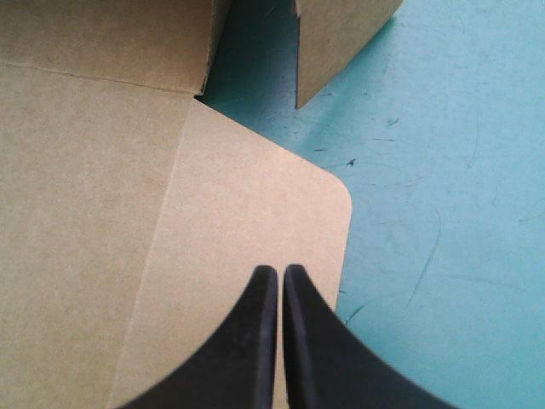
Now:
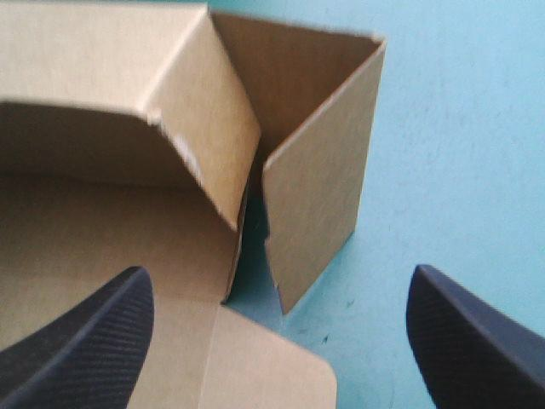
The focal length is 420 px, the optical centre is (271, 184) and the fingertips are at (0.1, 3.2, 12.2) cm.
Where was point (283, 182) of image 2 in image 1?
out of view
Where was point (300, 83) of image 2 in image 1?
out of view
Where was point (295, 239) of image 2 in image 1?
out of view
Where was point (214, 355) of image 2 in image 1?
[183, 161]
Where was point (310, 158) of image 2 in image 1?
out of view
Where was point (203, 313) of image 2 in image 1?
[169, 107]
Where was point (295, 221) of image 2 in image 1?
out of view
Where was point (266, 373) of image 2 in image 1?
[255, 187]
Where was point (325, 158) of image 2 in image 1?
out of view
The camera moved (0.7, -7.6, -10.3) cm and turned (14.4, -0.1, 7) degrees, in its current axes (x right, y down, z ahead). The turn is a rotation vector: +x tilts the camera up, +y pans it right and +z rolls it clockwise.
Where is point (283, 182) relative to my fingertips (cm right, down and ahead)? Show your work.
In image 1: out of view, so can't triangulate
Estimated depth ≈ 20.2 cm
Right of the camera = (x − centre x) × depth / focal length = (283 − 271) × 20.2 / 420 = 0.6 cm
Down from the camera = (y − centre y) × depth / focal length = (182 − 184) × 20.2 / 420 = -0.1 cm
Offset = (right, down, depth) − fingertips = (0.6, -0.1, 20.2) − (0.1, 3.2, 12.2) = (0.5, -3.3, 8.0) cm
Between the fingers? no
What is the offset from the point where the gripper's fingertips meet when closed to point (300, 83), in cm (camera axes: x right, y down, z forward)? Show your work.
In image 1: out of view, so can't triangulate
Estimated depth ≈ 27.2 cm
Right of the camera = (x − centre x) × depth / focal length = (300 − 271) × 27.2 / 420 = 1.9 cm
Down from the camera = (y − centre y) × depth / focal length = (83 − 184) × 27.2 / 420 = -6.5 cm
Offset = (right, down, depth) − fingertips = (1.9, -6.5, 27.2) − (0.1, 3.2, 12.2) = (1.8, -9.7, 15.0) cm
Between the fingers? no
